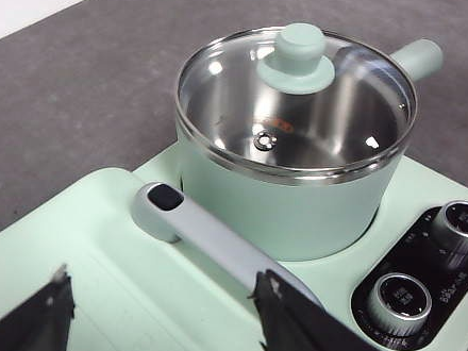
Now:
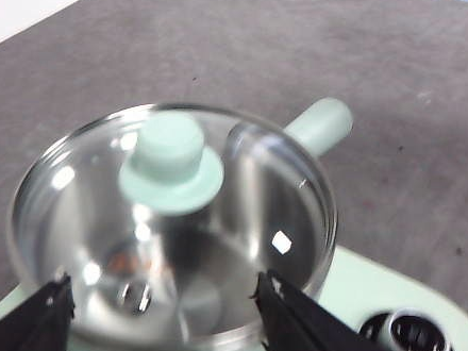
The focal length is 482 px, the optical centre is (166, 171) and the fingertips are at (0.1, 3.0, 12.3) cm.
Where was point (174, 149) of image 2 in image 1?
[304, 46]
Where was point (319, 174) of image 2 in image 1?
[410, 88]
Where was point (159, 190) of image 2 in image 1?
[285, 77]
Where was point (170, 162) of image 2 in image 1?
[300, 54]
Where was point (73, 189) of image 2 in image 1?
[220, 79]
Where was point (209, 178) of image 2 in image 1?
[323, 74]
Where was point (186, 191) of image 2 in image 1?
[306, 80]
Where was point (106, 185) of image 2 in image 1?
[240, 83]
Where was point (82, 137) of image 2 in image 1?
[228, 43]
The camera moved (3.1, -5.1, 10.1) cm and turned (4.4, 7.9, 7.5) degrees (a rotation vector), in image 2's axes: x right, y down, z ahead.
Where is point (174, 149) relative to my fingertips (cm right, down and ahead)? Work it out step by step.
Match in image 1: (304, 46)
Lens distortion: small
With the camera's turn undone = (304, 46) rotated by (-4.4, -7.9, -7.5) degrees = (219, 76)
Shift in y = 76 - 149 = -73 px
Pixels from centre = 76 - 171 = -95 px
Depth = (focal length × move down - pixels from centre × move ahead) / shift = (482 × (-5.1) - (-95) × 10.1) / (-73) = (-2458.2 - (-959.5)) / (-73) = -1498.7 / (-73) = 20.5 cm
Right of the camera = (x - centre x) × depth / focal length = (174 - 166) × 20.5 / 482 = 0.3 cm
Down from the camera = (y - centre y) × depth / focal length = (149 - 171) × 20.5 / 482 = -0.9 cm
Offset = (right, down, depth) - fingertips = (0.3, -0.9, 20.5) - (0.1, 3.0, 12.3) = (0.2, -3.9, 8.2) cm
Would the fingertips close on that exact spot? no
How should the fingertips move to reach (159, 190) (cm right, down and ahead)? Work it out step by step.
Match in image 1: (285, 77)
Lens distortion: small
With the camera's turn undone = (285, 77) rotated by (-4.4, -7.9, -7.5) degrees = (205, 107)
Shift in y = 107 - 190 = -83 px
Pixels from centre = 107 - 171 = -64 px
Depth = (focal length × move down - pixels from centre × move ahead) / shift = (482 × (-5.1) - (-64) × 10.1) / (-83) = (-2458.2 - (-646.4)) / (-83) = -1811.8 / (-83) = 21.8 cm
Right of the camera = (x - centre x) × depth / focal length = (159 - 166) × 21.8 / 482 = -0.3 cm
Down from the camera = (y - centre y) × depth / focal length = (190 - 171) × 21.8 / 482 = 0.9 cm
Offset = (right, down, depth) - fingertips = (-0.3, 0.9, 21.8) - (0.1, 3.0, 12.3) = (-0.4, -2.1, 9.5) cm
Would the fingertips close on that exact spot? no
